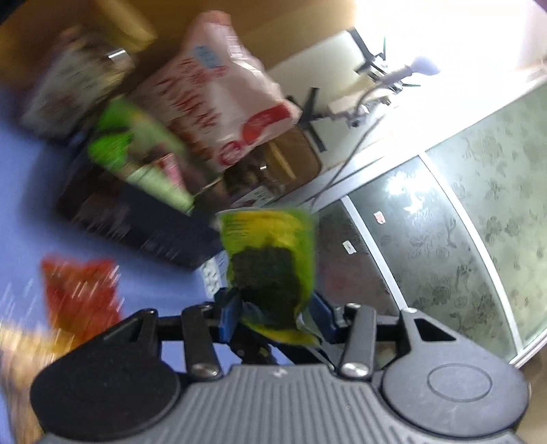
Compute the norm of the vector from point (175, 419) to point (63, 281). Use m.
0.169 meters
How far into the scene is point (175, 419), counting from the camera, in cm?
4.1 centimeters
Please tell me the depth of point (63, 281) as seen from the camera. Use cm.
13.6 centimeters
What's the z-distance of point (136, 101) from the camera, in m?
0.243 meters
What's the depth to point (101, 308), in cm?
15.9 centimeters
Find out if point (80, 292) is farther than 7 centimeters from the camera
yes
